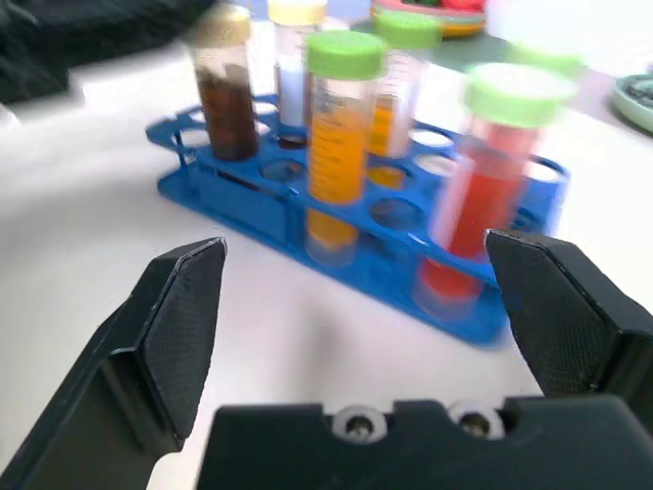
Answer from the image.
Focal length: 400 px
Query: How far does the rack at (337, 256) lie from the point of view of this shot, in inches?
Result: 8.7 inches
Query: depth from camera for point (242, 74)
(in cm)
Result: 21.3 centimeters
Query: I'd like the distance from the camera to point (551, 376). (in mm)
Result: 75 millimeters
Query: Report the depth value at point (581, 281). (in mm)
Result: 70 millimeters
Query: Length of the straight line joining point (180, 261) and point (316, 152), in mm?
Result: 126 millimeters
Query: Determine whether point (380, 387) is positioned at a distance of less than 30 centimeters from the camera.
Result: Yep
